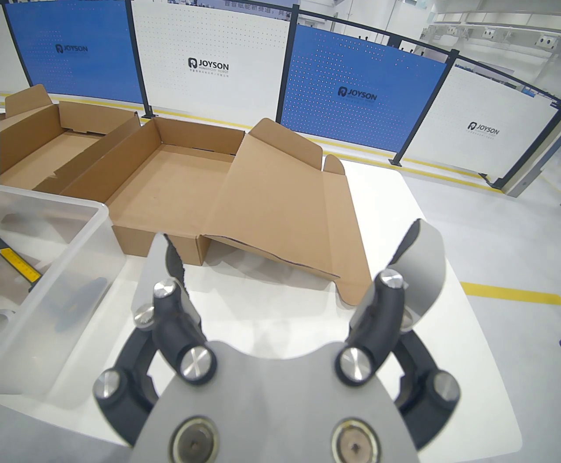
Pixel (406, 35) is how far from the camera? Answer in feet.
7.6 feet.
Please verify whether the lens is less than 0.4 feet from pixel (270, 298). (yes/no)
No.
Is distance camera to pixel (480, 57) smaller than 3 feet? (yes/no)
No.
